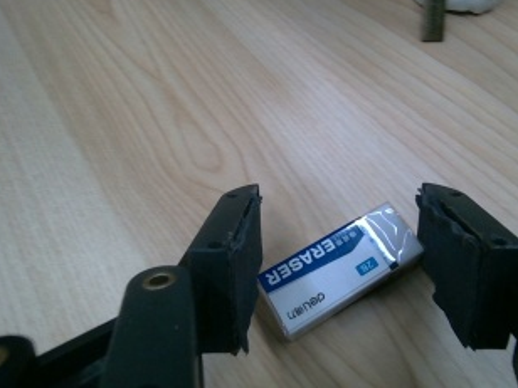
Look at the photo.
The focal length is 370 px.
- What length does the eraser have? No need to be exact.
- 4 cm
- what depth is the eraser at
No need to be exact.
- 8 cm
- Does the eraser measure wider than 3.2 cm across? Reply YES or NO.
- NO
